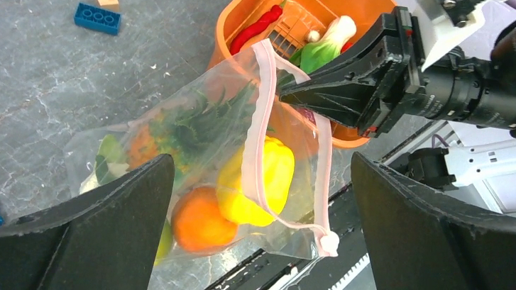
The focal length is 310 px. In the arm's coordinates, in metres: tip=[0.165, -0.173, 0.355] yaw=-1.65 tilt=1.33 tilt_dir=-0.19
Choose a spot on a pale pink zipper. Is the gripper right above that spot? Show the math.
Pale pink zipper: pixel (272, 62)
Spot straight below the gripper: (183, 212)
Gap right in the image ~ 0.031 m
Gap up in the image ~ 0.097 m
Image right, in the arm's axes = (cos(yaw), sin(yaw)) = (cos(-1.65), sin(-1.65)) = (-0.079, -0.997)
Image up, in the arm's axes = (-sin(yaw), cos(yaw)) = (0.997, -0.079)
Move = gap right * image right + gap up * image up = 0.031 * (-0.079, -0.997) + 0.097 * (0.997, -0.079) = (0.094, -0.039) m
Target = tip + move = (0.165, -0.173) + (0.094, -0.039) = (0.259, -0.212) m
Distance to move = sqrt(0.094**2 + (-0.039)**2) = 0.102 m
Lined up (within 0.02 m)? 0.102 >= 0.02, so no
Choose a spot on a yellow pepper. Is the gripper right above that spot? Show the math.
Yellow pepper: pixel (240, 210)
Spot straight below the gripper: (183, 212)
Gap right in the image ~ 0.047 m
Gap up in the image ~ -0.001 m
Image right, in the arm's axes = (cos(yaw), sin(yaw)) = (cos(-1.65), sin(-1.65)) = (-0.079, -0.997)
Image up, in the arm's axes = (-sin(yaw), cos(yaw)) = (0.997, -0.079)
Move = gap right * image right + gap up * image up = 0.047 * (-0.079, -0.997) + (-0.001) * (0.997, -0.079) = (-0.005, -0.047) m
Target = tip + move = (0.165, -0.173) + (-0.005, -0.047) = (0.160, -0.220) m
Distance to move = sqrt((-0.005)**2 + (-0.047)**2) = 0.047 m
Lined up (within 0.02 m)? 0.047 >= 0.02, so no
